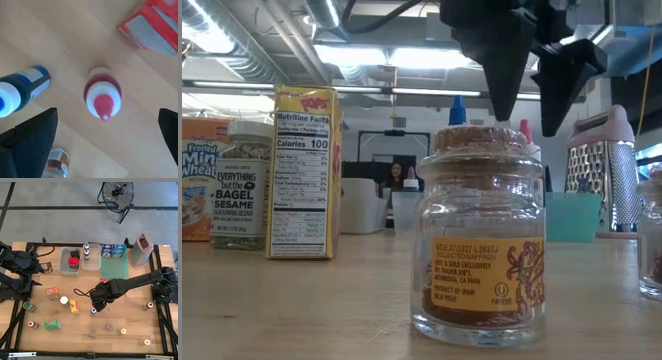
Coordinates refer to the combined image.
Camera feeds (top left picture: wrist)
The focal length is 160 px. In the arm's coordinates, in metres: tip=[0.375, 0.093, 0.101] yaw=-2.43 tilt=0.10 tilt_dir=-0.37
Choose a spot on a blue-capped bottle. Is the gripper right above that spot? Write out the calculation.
Blue-capped bottle: at (11, 96)
Spot straight below the gripper: (109, 109)
Error right in the picture ≈ -0.078 m
Error up in the picture ≈ 0.006 m
Picture right, in the arm's axes = (cos(yaw), sin(yaw)) = (cos(-2.43), sin(-2.43)) = (-0.757, -0.653)
Picture up, in the arm's axes = (-sin(yaw), cos(yaw)) = (0.653, -0.757)
Move = error right · picture right + error up · picture up = -0.078 · (-0.757, -0.653) + 0.006 · (0.653, -0.757) = (0.063, 0.046) m
New position = tip + move = (0.375, 0.093) + (0.063, 0.046) = (0.438, 0.139) m
Distance to move = √(0.063² + 0.046²) = 0.078 m
Lined up (within 0.02 m)? 0.078 ≥ 0.02, so no
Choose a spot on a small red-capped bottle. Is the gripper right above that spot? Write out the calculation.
Small red-capped bottle: at (102, 99)
Spot straight below the gripper: (109, 109)
Error right in the picture ≈ -0.005 m
Error up in the picture ≈ 0.007 m
Picture right, in the arm's axes = (cos(yaw), sin(yaw)) = (cos(-2.43), sin(-2.43)) = (-0.757, -0.653)
Picture up, in the arm's axes = (-sin(yaw), cos(yaw)) = (0.653, -0.757)
Move = error right · picture right + error up · picture up = -0.005 · (-0.757, -0.653) + 0.007 · (0.653, -0.757) = (0.008, -0.002) m
New position = tip + move = (0.375, 0.093) + (0.008, -0.002) = (0.383, 0.091) m
Distance to move = √(0.008² + (-0.002)²) = 0.008 m
Lined up (within 0.02 m)? 0.008 < 0.02, so yes
